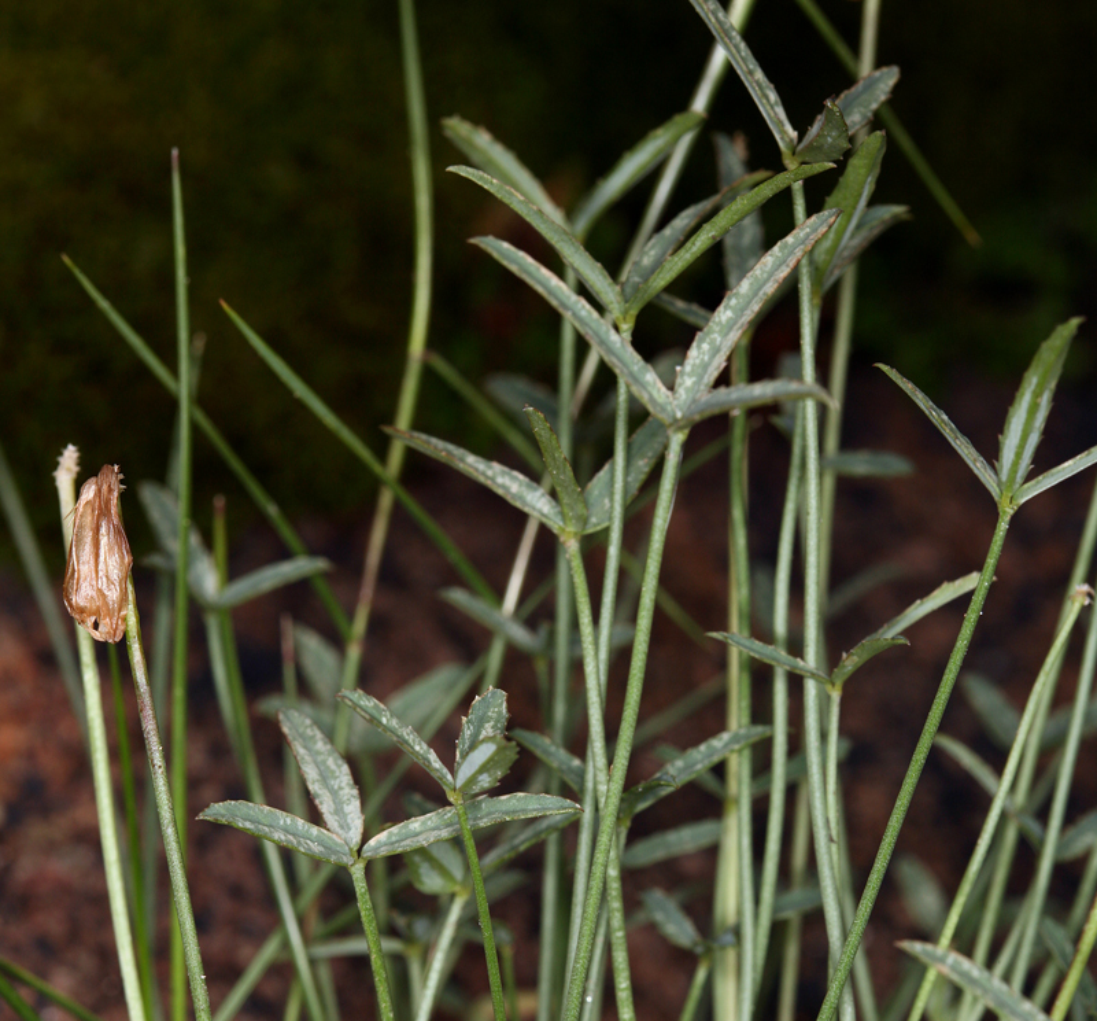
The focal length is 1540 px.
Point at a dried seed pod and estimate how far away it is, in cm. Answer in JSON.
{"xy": [99, 559], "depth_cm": 8.8}
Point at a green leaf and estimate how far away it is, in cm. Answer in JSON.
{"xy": [476, 819], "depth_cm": 10.1}
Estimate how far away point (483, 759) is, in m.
0.10
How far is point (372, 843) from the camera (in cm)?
9.9
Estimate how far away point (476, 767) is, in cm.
9.8
